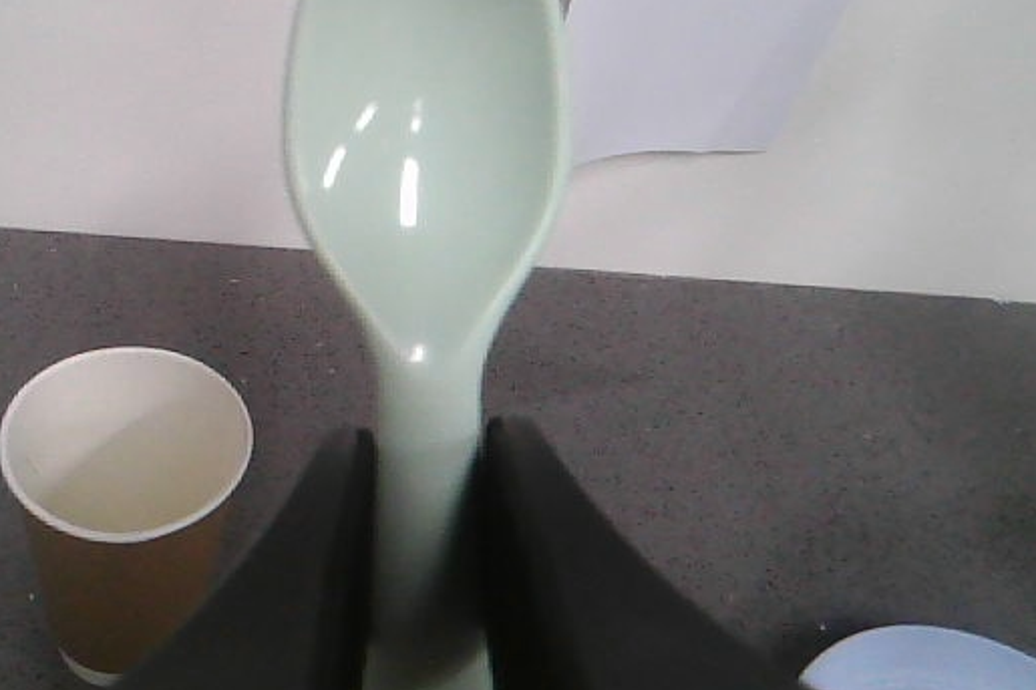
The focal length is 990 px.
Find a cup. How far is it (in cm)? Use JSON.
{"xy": [125, 445], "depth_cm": 41.4}
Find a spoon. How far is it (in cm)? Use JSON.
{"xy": [425, 117], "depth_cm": 12.9}
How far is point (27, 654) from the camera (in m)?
0.428
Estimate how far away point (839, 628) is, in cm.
51.5
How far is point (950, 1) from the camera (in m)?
0.601
